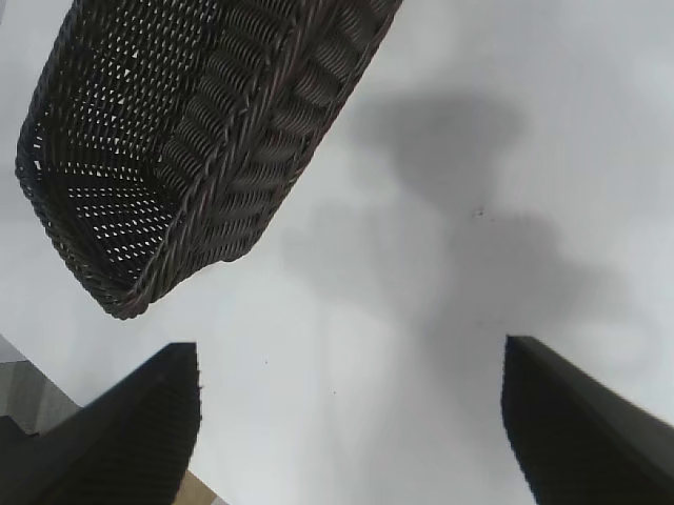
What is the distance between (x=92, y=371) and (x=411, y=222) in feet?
0.956

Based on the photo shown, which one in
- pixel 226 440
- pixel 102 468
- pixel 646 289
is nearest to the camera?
pixel 102 468

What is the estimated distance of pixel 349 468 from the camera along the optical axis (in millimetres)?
303

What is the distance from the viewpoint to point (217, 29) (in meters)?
0.371

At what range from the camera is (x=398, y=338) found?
11.51 inches

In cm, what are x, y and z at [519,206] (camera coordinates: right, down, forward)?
(8.5, -1.7, 26.1)

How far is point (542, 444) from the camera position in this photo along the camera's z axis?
0.339 ft

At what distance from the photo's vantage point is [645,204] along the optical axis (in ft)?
0.770

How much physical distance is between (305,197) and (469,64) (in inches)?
4.59

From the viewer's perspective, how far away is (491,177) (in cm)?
26.9

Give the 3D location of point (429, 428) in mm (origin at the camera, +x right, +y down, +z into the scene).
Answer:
(45, 95, 281)

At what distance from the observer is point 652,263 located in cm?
23.3

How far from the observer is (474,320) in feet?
0.890

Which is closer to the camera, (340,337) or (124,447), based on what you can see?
(124,447)

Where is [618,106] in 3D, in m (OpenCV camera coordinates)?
(0.122, -0.060, 0.242)

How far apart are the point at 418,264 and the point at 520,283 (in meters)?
0.052

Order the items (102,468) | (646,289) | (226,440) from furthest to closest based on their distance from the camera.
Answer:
(226,440)
(646,289)
(102,468)

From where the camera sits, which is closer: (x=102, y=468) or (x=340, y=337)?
(x=102, y=468)

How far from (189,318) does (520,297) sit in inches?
8.78

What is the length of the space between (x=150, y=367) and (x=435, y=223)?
200mm

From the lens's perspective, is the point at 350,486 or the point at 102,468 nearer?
the point at 102,468

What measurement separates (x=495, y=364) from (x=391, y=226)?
88mm

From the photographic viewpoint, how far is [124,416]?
0.089m
